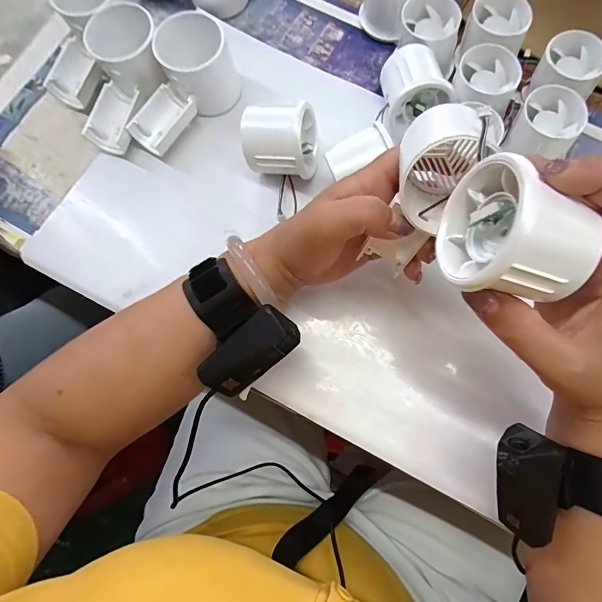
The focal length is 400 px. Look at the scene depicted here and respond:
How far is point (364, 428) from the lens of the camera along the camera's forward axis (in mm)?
303

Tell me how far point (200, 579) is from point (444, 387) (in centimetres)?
24.3

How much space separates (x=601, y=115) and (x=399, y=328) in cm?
27.3

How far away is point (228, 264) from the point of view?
0.288 meters

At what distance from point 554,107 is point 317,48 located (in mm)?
232

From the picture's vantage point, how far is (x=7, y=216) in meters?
0.405

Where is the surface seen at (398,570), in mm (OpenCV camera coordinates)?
(100, 275, 368)

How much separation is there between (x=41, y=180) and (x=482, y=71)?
0.403 meters

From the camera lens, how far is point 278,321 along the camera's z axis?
0.866ft

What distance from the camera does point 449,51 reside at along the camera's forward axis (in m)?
0.353

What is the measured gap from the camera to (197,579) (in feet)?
0.727

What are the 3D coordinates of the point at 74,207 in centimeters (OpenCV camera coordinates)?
(-19.4, -7.8, 39.7)

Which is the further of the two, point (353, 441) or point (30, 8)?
point (30, 8)

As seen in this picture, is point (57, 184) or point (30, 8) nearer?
point (57, 184)

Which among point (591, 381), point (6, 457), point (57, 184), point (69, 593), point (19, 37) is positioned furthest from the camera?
point (19, 37)

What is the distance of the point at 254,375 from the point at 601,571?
24.6 cm

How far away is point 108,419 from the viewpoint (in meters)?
0.289

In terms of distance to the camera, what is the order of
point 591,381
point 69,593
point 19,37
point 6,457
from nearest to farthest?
point 591,381
point 69,593
point 6,457
point 19,37

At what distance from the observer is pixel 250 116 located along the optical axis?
343 mm

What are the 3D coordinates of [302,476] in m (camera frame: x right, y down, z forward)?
(0.005, 0.223, 0.484)

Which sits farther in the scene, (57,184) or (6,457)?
(57,184)

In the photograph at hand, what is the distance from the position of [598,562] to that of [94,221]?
17.95 inches

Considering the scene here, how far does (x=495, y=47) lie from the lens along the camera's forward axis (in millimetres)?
333
